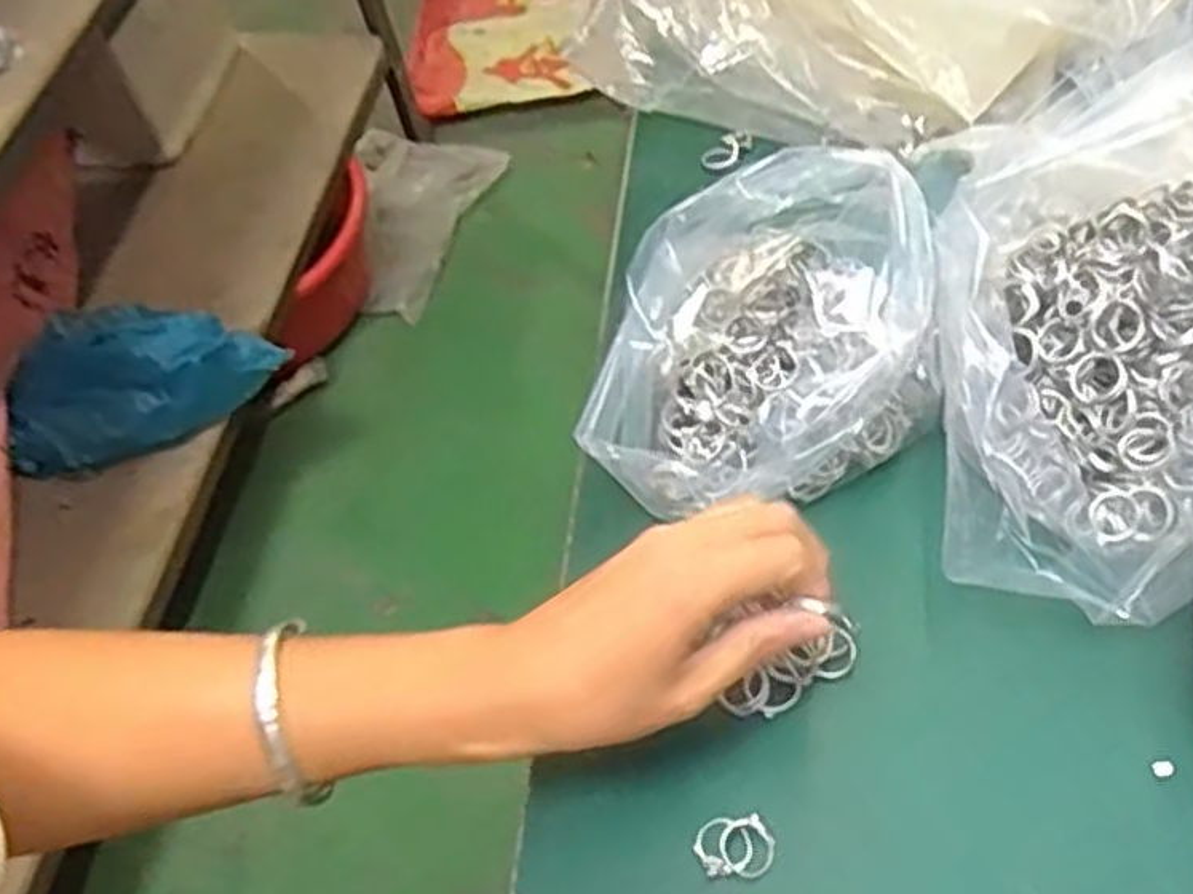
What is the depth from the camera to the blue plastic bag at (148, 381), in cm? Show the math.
Edges: (7, 392), (289, 356)
True span across the view ≈ 30.1 cm
Span in pixels = √((289 − 7)² + (392 − 356)²) = 284 px
Focal length ≈ 1070 px
Distance from the camera = focal length × true span / span in pixels = 1070 × 30.1 / 284 = 113.4 cm
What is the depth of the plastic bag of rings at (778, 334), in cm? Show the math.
Edges: (792, 147), (792, 501)
True span across the view ≈ 14.7 cm
Span in pixels = 501 − 147 = 354 px
Distance from the camera = focal length × true span / span in pixels = 1070 × 14.7 / 354 = 44.4 cm
